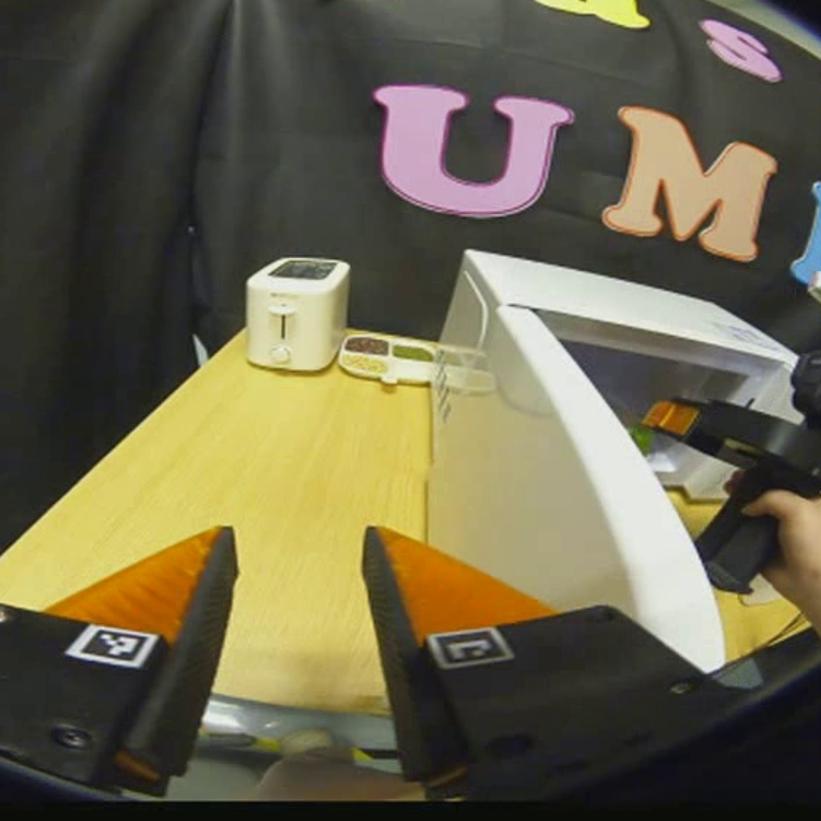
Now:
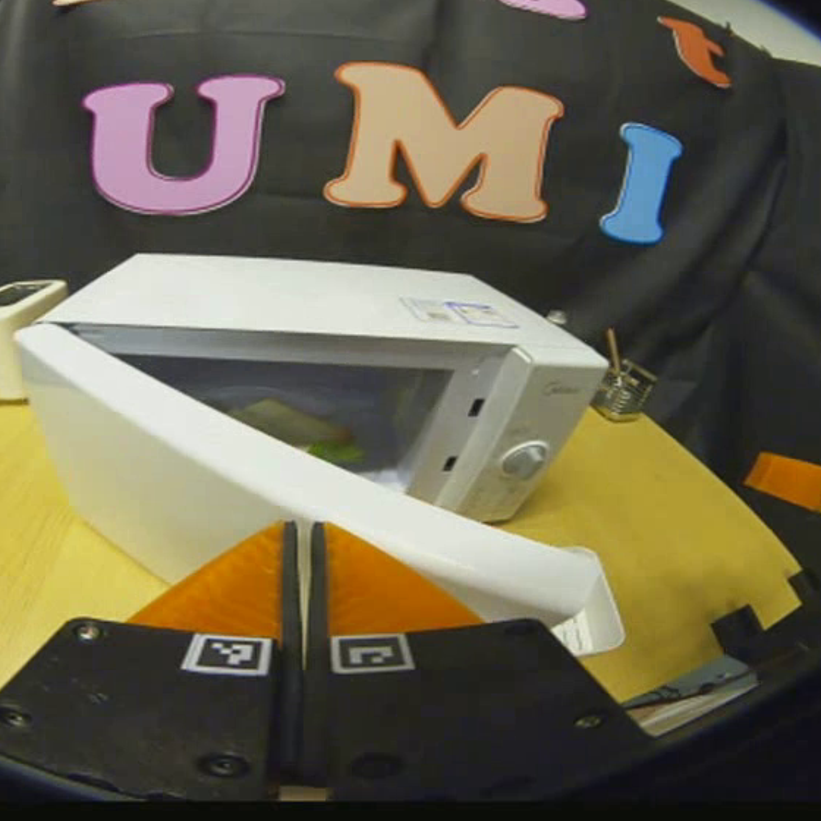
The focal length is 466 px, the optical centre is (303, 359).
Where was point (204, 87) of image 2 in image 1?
[500, 103]
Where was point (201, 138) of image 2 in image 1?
[495, 150]
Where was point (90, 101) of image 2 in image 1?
[381, 96]
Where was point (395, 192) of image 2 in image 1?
[654, 224]
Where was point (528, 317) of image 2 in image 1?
[773, 342]
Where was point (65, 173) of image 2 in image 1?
[341, 160]
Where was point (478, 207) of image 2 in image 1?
[711, 244]
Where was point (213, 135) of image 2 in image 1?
[507, 149]
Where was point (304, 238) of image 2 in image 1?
[574, 252]
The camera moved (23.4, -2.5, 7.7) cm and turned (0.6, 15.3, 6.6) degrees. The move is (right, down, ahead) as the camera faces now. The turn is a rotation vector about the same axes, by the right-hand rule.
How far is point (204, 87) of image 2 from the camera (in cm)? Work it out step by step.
In image 1: (500, 103)
Lens distortion: too large to triangulate
Estimated depth ~ 55.4 cm
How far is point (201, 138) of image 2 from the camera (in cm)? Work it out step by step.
In image 1: (495, 150)
Lens distortion: too large to triangulate
Estimated depth ~ 59.9 cm
